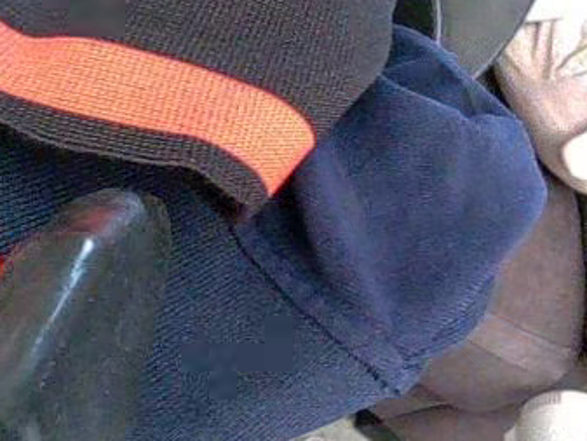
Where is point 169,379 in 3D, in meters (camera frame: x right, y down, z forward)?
(-0.022, 0.028, 0.123)

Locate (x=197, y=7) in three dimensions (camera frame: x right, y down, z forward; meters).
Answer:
(-0.017, -0.037, 0.123)

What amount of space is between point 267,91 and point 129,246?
0.050 meters

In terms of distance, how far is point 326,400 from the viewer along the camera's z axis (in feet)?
0.438

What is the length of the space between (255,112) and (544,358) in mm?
781

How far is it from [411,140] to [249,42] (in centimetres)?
4.0

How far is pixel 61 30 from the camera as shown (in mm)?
116

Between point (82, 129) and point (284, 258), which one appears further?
point (284, 258)

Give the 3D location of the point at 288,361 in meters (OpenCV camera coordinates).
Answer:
(-0.001, 0.026, 0.130)

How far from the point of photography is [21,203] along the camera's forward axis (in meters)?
0.113

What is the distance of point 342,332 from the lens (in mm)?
132

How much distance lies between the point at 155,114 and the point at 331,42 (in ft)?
0.130

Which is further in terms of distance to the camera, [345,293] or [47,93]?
[345,293]

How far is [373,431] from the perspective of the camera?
1060 mm

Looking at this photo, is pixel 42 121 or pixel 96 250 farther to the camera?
pixel 42 121

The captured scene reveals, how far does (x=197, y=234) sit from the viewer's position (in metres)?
0.124

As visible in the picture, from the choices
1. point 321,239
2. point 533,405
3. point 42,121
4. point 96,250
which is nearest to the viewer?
point 96,250

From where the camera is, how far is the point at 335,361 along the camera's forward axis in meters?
0.132

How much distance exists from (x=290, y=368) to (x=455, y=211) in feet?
0.154

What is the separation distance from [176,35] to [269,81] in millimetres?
17

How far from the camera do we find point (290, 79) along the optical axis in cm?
12.5

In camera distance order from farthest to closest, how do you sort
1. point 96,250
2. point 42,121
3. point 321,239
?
point 321,239 → point 42,121 → point 96,250

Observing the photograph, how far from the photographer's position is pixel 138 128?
109 mm
